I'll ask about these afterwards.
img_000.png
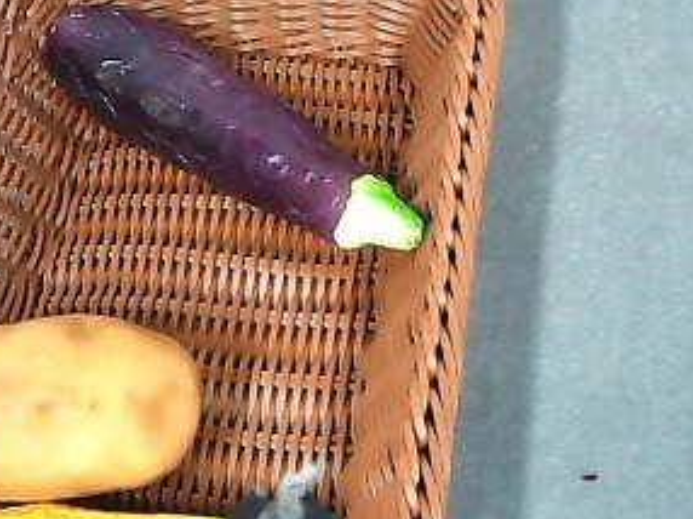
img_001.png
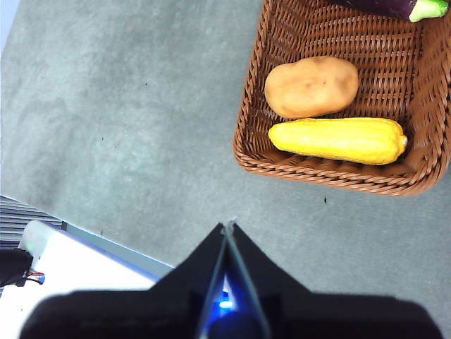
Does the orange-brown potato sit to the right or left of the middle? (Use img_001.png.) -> Right
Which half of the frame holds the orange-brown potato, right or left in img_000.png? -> Left
